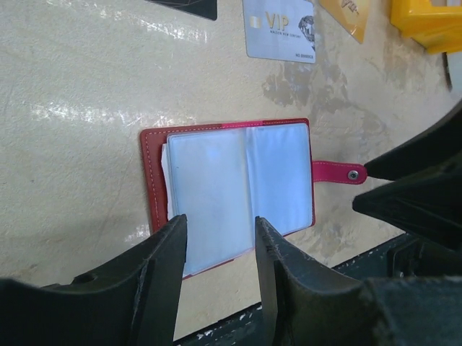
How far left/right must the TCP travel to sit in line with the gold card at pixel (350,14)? right: 132 mm
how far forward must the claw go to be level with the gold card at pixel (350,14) 244 mm
